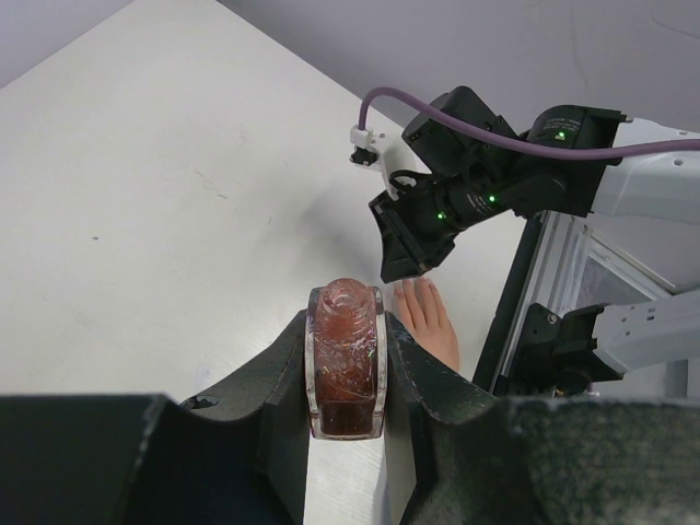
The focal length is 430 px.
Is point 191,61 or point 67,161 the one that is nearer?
point 67,161

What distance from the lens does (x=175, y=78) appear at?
59.6cm

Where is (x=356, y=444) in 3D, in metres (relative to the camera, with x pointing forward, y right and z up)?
(0.499, 0.004, -0.205)

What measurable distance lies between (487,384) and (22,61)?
722 millimetres

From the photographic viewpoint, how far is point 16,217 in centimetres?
46.5

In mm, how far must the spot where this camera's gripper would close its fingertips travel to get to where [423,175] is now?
300

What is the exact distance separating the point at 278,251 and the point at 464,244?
289mm

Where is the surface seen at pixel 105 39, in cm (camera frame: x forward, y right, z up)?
(58.0, -33.8, 31.4)

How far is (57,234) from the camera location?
0.472m

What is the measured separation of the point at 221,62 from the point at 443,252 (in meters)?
0.441

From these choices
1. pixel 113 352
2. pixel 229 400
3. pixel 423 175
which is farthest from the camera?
pixel 113 352

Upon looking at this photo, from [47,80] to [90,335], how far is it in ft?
1.098

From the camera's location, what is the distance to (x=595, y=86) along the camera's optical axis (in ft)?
1.894

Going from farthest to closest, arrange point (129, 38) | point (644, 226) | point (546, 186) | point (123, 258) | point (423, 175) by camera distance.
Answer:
1. point (644, 226)
2. point (129, 38)
3. point (123, 258)
4. point (423, 175)
5. point (546, 186)

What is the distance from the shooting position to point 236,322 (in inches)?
19.84

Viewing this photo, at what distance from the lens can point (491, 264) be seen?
0.666 meters

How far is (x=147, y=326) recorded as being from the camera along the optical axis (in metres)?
0.470

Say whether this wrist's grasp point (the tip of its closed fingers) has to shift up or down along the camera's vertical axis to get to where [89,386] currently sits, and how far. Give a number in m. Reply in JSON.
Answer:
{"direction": "down", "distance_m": 0.102}

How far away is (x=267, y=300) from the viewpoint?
1.726 ft

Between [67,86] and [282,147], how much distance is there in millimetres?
278

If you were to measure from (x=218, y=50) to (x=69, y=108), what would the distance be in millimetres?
226

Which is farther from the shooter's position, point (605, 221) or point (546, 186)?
point (605, 221)

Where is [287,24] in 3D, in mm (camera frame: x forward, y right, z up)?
(717, -111, 412)

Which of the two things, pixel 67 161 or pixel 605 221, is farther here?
pixel 605 221

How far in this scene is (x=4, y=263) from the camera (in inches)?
17.53

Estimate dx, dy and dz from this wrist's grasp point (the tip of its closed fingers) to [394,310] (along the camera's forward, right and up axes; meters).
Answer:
(0.427, 0.057, -0.038)

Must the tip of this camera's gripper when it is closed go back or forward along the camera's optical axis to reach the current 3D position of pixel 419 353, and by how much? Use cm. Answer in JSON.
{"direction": "back", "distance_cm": 4.5}
